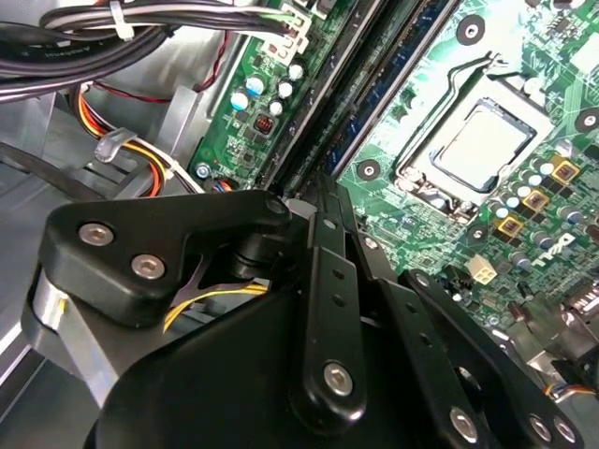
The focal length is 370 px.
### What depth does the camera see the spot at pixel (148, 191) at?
16.9cm.

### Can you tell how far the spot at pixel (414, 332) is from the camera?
8.6cm.

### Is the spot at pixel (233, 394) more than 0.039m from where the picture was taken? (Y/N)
Y.

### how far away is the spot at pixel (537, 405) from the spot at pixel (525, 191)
13.1cm.

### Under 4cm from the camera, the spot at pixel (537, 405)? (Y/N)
N.

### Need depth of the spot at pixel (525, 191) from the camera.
18.8cm.

